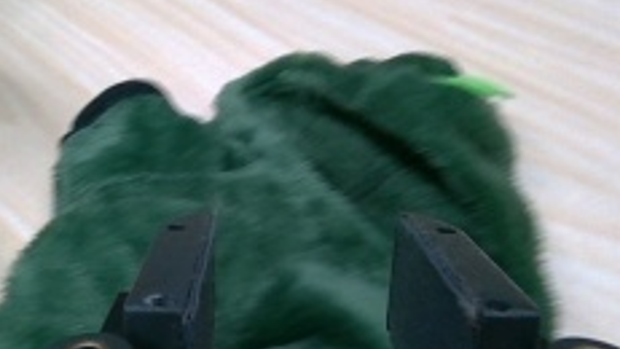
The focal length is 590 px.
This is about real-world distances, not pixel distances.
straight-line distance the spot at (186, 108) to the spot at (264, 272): 5 inches
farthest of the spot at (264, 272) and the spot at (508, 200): The spot at (508, 200)
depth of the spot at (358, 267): 6 inches
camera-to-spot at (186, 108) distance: 10 inches
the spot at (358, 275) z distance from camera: 6 inches
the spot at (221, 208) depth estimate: 6 inches
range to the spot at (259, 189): 7 inches
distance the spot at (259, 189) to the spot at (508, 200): 3 inches
